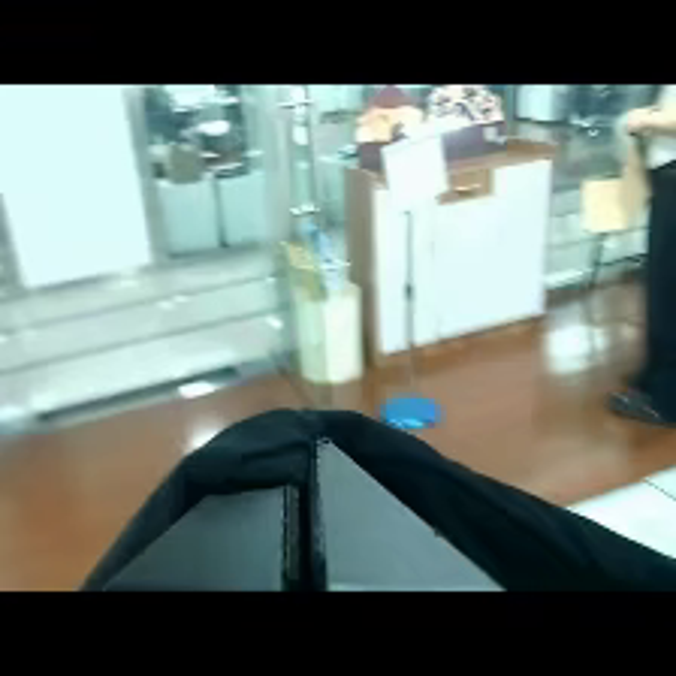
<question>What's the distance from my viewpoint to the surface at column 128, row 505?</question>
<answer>The surface at column 128, row 505 sits about 76.6 in away.</answer>
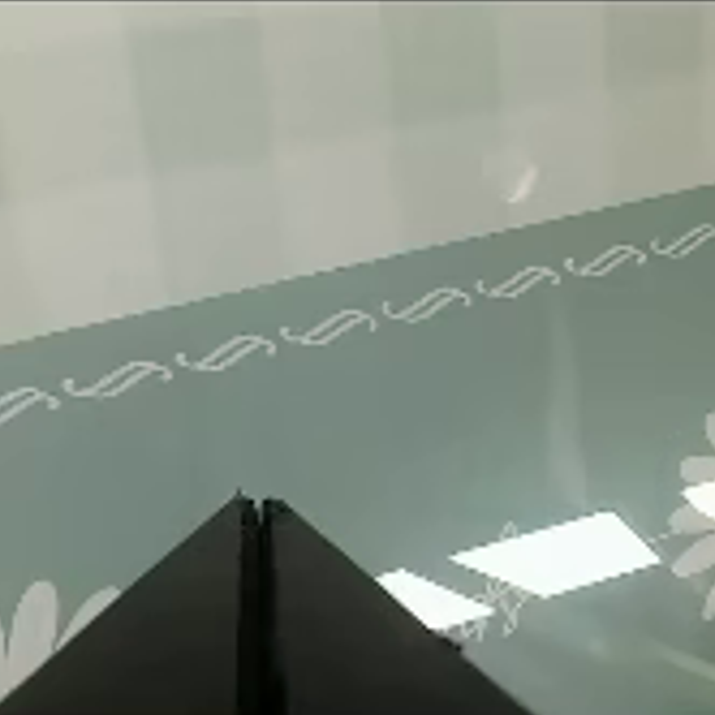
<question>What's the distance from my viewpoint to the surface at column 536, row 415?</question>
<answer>The surface at column 536, row 415 sits about 14.6 in away.</answer>
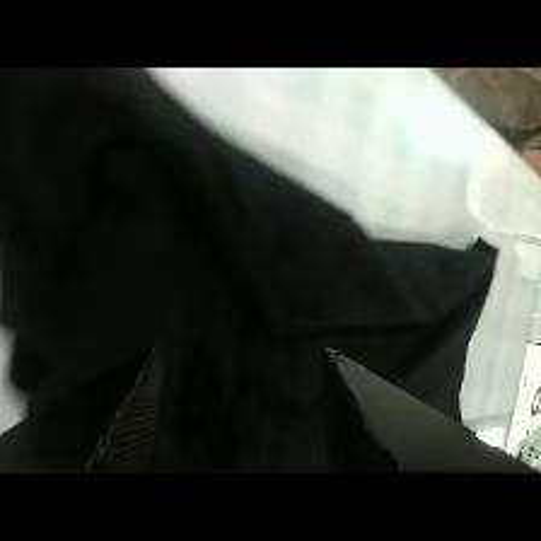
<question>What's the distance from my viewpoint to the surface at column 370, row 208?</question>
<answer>The surface at column 370, row 208 sits about 19.3 in away.</answer>
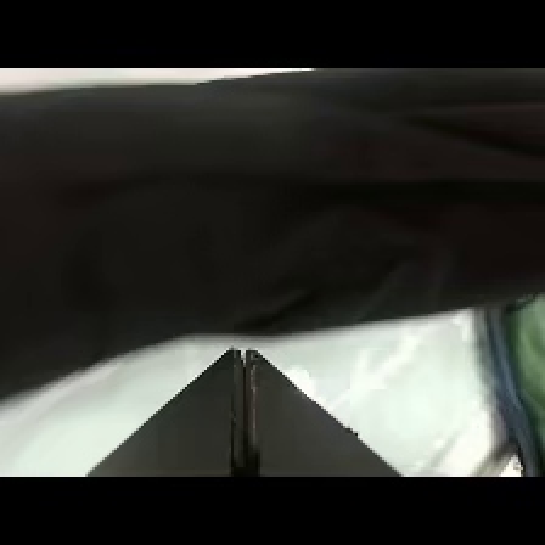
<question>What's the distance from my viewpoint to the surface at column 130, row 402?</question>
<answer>The surface at column 130, row 402 sits about 12.2 in away.</answer>
